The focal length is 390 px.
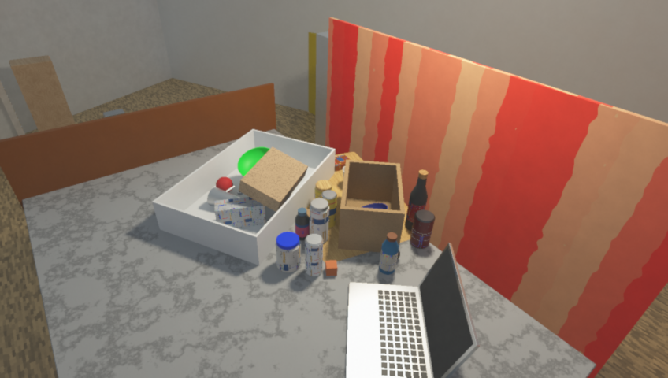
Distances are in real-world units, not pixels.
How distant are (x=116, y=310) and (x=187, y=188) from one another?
488mm

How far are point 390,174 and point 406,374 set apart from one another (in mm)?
722

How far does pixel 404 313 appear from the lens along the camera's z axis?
1.086 metres

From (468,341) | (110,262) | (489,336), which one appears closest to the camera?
(468,341)

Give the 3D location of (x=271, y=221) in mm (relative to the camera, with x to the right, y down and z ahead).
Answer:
(-197, 103, 1228)

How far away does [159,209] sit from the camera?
1.289m

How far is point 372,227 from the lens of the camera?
4.065 feet

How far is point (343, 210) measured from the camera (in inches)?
47.70

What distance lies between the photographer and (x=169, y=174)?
163.4 centimetres

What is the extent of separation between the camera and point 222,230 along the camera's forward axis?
1.210 meters

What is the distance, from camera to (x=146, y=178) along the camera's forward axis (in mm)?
1603

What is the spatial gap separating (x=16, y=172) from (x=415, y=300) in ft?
4.773

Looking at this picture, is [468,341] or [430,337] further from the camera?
[430,337]

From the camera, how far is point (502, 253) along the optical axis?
1546mm

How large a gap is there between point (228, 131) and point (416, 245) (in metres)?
1.057

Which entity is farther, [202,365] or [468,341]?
[202,365]

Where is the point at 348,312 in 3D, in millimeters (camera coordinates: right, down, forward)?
(40, 342, 1083)
